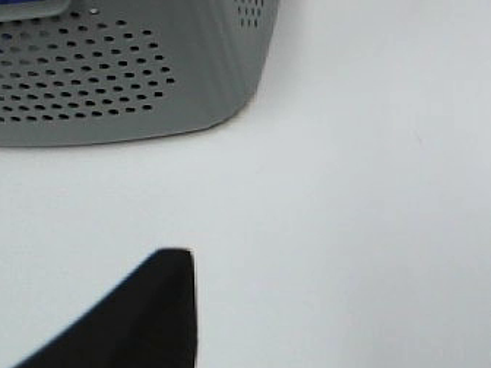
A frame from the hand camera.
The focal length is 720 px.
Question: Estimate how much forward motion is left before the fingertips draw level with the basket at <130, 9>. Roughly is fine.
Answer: Still 28 cm.

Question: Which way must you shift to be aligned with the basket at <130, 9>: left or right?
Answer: Left, judging by the image.

